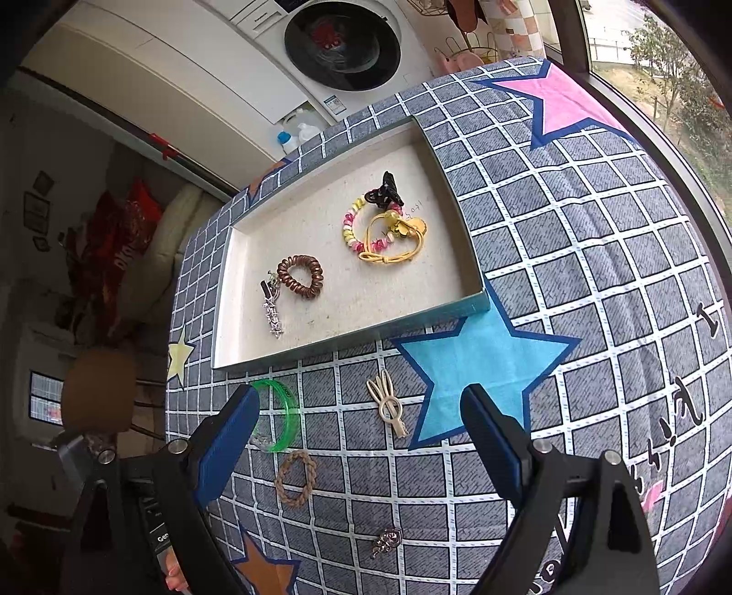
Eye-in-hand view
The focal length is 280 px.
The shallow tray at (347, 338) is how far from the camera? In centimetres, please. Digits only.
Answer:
21
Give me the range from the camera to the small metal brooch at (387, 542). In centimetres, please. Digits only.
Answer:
17
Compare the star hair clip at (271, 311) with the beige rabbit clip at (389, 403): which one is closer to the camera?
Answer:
beige rabbit clip
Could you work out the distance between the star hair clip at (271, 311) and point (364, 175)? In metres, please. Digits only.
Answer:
0.18
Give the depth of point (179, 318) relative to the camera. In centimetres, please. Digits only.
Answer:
47
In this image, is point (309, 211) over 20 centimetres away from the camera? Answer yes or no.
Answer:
Yes
